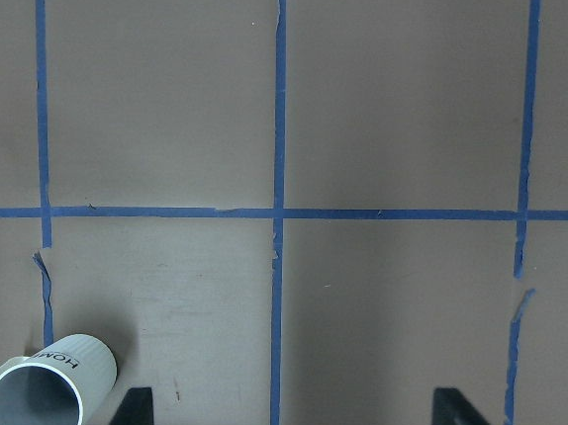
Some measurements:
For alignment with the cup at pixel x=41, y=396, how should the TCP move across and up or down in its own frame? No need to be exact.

0.22 metres left, 0.13 metres down.

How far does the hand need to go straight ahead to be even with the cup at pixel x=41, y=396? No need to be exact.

0.27 metres.

